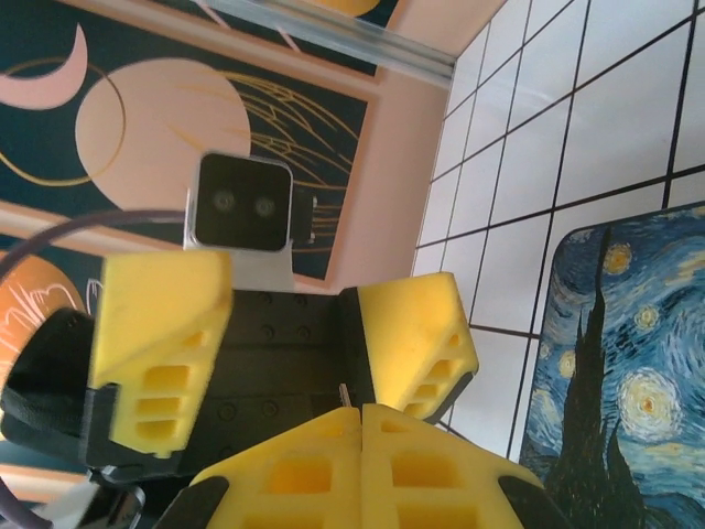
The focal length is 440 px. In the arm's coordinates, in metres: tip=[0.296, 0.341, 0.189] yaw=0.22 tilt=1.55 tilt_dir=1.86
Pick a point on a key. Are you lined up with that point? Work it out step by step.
Key: pixel (344, 392)
Where the gripper would land if lowered vertically: right of the picture
Gap right in the picture ≈ -0.058 m
Gap up in the picture ≈ 0.066 m
Picture right, in the arm's axes = (cos(yaw), sin(yaw)) = (cos(0.22), sin(0.22)) = (0.976, 0.218)
Picture up, in the arm's axes = (-sin(yaw), cos(yaw)) = (-0.218, 0.976)
Move = gap right × picture right + gap up × picture up = -0.058 × (0.976, 0.218) + 0.066 × (-0.218, 0.976) = (-0.071, 0.052) m
Goal = tip + move = (0.296, 0.341) + (-0.071, 0.052) = (0.225, 0.393) m
Length of the move = √((-0.071)² + 0.052²) = 0.088 m
Lined up (within 0.02 m)? 0.088 ≥ 0.02, so no
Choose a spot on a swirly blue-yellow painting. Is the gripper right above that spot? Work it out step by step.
Swirly blue-yellow painting: pixel (617, 364)
Where the gripper would land if lowered vertically: right of the picture
Gap right in the picture ≈ -0.002 m
Gap up in the picture ≈ 0.055 m
Picture right, in the arm's axes = (cos(yaw), sin(yaw)) = (cos(0.22), sin(0.22)) = (0.976, 0.218)
Picture up, in the arm's axes = (-sin(yaw), cos(yaw)) = (-0.218, 0.976)
Move = gap right × picture right + gap up × picture up = -0.002 × (0.976, 0.218) + 0.055 × (-0.218, 0.976) = (-0.014, 0.053) m
Goal = tip + move = (0.296, 0.341) + (-0.014, 0.053) = (0.282, 0.394) m
Length of the move = √((-0.014)² + 0.053²) = 0.055 m
Lined up (within 0.02 m)? 0.055 ≥ 0.02, so no
